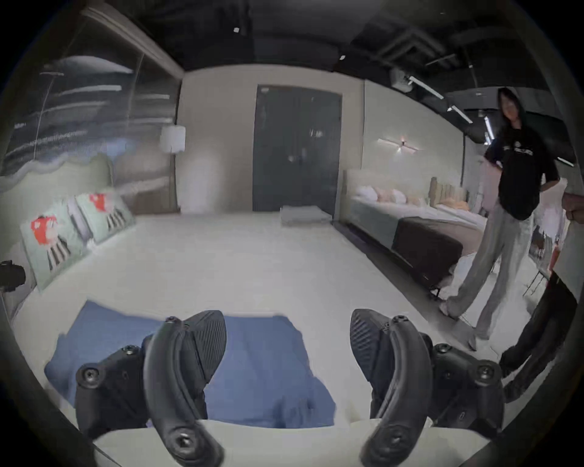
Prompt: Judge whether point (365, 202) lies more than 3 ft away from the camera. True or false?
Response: true

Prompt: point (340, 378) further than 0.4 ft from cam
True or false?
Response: true

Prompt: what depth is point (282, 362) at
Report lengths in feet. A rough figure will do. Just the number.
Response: 1

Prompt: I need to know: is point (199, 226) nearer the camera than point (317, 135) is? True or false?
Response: true

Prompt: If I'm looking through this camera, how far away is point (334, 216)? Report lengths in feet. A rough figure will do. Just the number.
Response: 10

